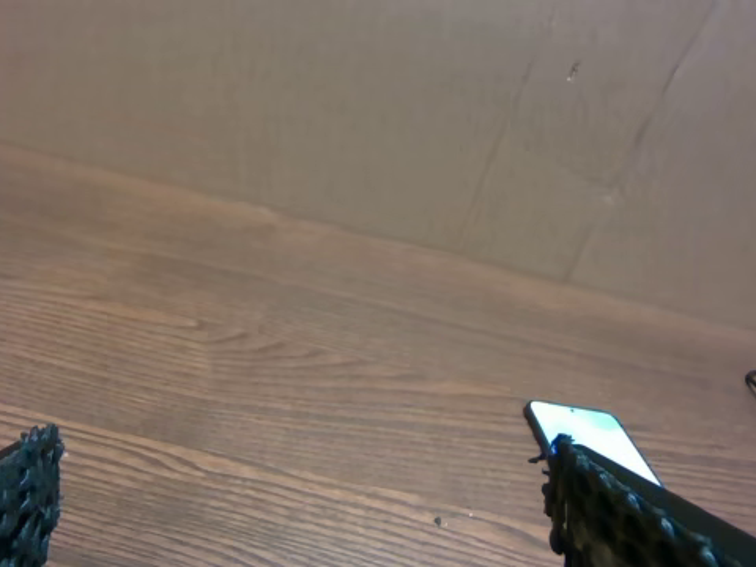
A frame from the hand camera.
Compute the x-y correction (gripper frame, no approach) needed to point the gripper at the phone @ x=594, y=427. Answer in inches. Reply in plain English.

The in-plane displacement from the gripper axis to the phone @ x=594, y=427 amounts to 8.6 in to the right and 7.8 in down.

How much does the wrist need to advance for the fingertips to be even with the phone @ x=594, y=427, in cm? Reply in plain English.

In the gripper's forward direction, the gap from the tips to the phone @ x=594, y=427 measures 23.2 cm.

